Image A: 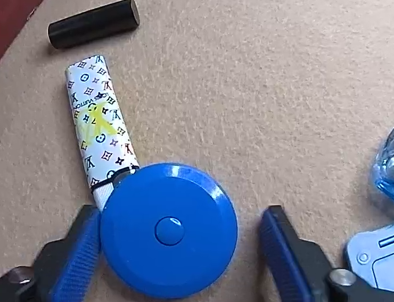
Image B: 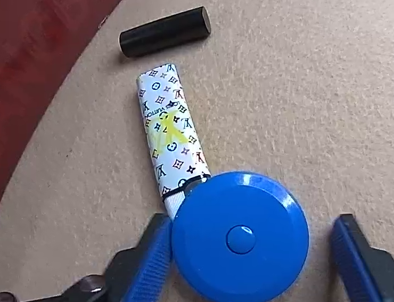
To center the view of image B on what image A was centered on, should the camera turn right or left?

right

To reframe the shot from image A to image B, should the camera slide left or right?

left

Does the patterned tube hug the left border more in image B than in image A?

no

